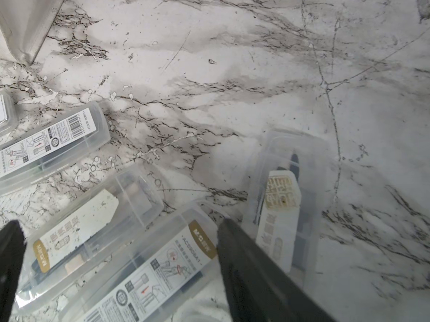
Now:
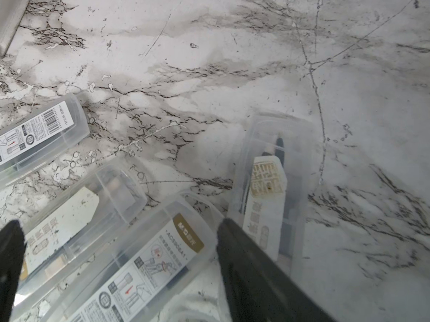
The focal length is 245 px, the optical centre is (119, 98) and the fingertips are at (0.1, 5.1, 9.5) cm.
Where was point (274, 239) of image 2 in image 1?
[287, 252]
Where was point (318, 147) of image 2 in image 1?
[333, 165]
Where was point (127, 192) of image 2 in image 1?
[144, 198]
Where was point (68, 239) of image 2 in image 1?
[88, 237]
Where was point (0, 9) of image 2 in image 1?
[31, 20]
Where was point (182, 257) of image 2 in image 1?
[197, 262]
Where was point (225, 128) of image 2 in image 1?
[241, 142]
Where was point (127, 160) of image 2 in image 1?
[145, 167]
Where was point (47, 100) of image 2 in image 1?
[71, 106]
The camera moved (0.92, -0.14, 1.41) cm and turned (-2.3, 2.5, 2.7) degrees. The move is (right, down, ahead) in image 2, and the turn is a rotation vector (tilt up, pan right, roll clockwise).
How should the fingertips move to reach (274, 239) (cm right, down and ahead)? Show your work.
Match in image 1: (287, 252)
Lens distortion: small
Without the rotation = (287, 252) rotated by (2.3, -2.5, -2.7) degrees = (275, 227)
Parallax in y = 227 - 239 = -12 px
Pixels from centre = 227 - 98 = 129 px
Depth = (focal length · move down - pixels from centre · move ahead) / parallax = (245 · (-0.14) - 129 · 1.41) / (-12) = (-34.3 - 181.89) / (-12) = -216.19 / (-12) = 18.0 cm
Right of the camera ≈ 11.5 cm
Down from the camera ≈ 9.7 cm
From the fingertips = (right, down, depth) - fingertips = (11.5, 9.7, 18.0) - (0.1, 5.1, 9.5) = (11.4, 4.6, 8.5) cm
If I closed now, would that point be between the fingertips? no
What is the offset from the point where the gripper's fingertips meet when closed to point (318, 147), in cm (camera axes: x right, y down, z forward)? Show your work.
Match in image 1: (333, 165)
Lens distortion: small
Without the rotation = (333, 165) rotated by (2.3, -2.5, -2.7) degrees = (316, 143)
Parallax in y = 143 - 147 = -4 px, too small to triangulate
Estimated depth ≈ 19.0 cm
Right of the camera ≈ 15.5 cm
Down from the camera ≈ 3.6 cm
From the fingertips = (right, down, depth) - fingertips = (15.5, 3.6, 19.0) - (0.1, 5.1, 9.5) = (15.4, -1.5, 9.5) cm
If I closed now, would that point be between the fingertips? no
